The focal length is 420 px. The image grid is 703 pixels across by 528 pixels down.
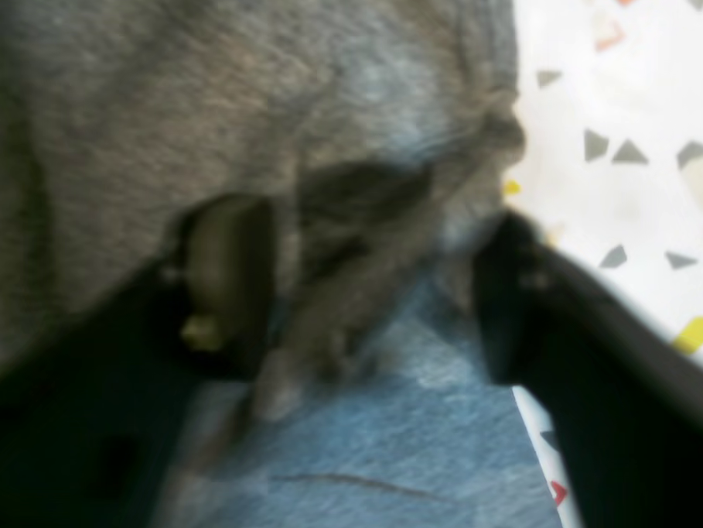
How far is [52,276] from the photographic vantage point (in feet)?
0.350

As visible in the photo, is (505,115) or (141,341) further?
(505,115)

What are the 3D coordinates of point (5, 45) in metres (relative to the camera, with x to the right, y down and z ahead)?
(-0.080, -0.051, 0.100)

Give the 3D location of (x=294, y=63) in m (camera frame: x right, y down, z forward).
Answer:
(-0.013, -0.048, 0.102)

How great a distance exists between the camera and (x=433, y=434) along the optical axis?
13.4 cm

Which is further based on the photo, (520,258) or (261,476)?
(261,476)

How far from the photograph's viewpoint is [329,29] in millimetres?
100

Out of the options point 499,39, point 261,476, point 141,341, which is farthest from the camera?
point 261,476

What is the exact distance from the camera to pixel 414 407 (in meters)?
0.127

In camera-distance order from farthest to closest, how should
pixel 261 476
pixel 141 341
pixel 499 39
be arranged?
pixel 261 476 → pixel 499 39 → pixel 141 341

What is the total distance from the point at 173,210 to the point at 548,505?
0.505 feet

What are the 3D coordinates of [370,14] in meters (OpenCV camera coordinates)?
(0.005, -0.058, 0.099)

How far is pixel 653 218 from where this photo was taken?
11.4 cm

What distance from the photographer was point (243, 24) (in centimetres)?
9.9

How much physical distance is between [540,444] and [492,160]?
0.094 metres

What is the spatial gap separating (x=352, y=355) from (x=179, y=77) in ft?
0.265

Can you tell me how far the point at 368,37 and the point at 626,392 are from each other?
9.0 centimetres

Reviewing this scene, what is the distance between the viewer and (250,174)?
0.347ft

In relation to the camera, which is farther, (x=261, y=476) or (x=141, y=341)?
(x=261, y=476)

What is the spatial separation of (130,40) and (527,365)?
0.114 m

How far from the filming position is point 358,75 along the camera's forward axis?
0.337 feet

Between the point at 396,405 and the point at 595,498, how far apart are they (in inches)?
2.49

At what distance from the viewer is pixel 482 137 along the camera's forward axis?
0.107 m
